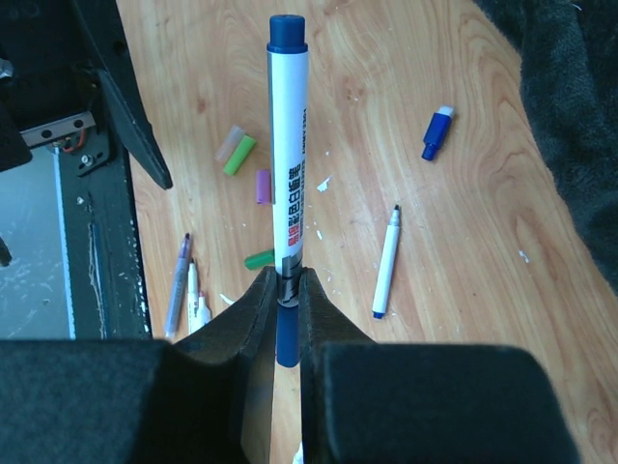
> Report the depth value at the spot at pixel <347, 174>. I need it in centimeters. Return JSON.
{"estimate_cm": 31.5}
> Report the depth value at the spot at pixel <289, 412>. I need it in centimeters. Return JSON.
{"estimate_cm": 31.3}
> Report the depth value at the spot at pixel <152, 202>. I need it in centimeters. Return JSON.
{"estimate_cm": 41.5}
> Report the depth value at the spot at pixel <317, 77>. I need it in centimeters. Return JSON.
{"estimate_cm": 33.8}
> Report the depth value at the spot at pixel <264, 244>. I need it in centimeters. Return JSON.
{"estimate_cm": 34.4}
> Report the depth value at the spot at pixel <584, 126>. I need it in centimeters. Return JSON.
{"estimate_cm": 16.8}
